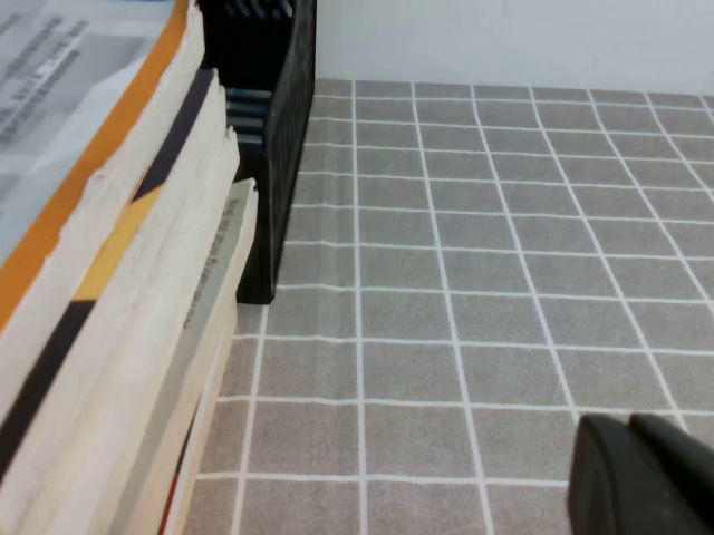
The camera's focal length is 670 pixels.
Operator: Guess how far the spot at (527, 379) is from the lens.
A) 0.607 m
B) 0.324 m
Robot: B
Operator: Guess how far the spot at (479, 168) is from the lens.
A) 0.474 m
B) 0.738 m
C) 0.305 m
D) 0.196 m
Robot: A
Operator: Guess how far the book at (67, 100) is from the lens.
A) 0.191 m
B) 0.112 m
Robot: A
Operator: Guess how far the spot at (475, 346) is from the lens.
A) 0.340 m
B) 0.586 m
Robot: A
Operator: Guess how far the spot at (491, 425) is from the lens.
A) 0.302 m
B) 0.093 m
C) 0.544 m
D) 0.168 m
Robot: A
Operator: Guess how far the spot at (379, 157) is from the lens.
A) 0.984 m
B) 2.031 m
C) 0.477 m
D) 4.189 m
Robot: C
